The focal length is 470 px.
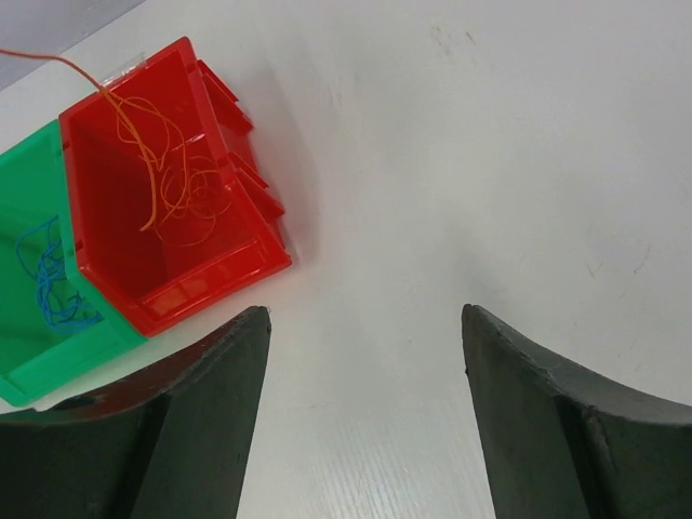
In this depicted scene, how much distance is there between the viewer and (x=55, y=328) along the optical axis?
401mm

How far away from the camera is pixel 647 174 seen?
273 mm

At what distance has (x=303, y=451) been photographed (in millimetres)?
298

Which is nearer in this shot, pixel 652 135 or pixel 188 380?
pixel 188 380

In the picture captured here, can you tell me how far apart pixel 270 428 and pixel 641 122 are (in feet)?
1.013

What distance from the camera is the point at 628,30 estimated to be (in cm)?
30.5

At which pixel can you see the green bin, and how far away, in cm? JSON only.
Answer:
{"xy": [9, 281], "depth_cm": 39.0}

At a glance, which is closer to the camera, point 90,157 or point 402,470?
point 402,470

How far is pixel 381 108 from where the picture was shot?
1.173 feet

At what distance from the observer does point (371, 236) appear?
327 millimetres

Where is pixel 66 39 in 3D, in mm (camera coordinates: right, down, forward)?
(-317, -250, 543)

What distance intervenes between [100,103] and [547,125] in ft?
1.065

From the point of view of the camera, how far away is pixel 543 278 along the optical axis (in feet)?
0.908

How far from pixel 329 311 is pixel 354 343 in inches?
1.13

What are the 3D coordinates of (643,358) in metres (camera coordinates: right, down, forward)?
(0.162, 0.054, 0.245)

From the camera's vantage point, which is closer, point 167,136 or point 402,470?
point 402,470

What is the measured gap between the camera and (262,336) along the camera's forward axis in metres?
0.139

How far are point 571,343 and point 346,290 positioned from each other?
0.474 feet
